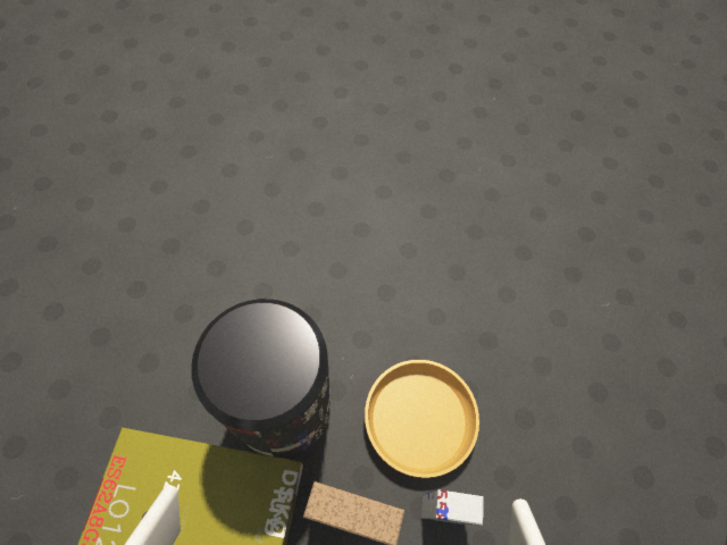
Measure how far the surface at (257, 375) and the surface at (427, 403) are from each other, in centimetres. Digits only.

15.8

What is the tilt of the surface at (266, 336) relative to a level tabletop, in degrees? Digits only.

0

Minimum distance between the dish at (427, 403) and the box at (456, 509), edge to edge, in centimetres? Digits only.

0.9

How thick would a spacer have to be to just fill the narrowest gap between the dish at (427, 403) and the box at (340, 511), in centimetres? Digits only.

2.4

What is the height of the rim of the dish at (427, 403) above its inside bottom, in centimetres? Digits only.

1.4

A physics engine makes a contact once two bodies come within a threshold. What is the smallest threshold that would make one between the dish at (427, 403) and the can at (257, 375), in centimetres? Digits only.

2.4

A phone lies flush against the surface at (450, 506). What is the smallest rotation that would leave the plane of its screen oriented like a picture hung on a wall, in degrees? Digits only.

90

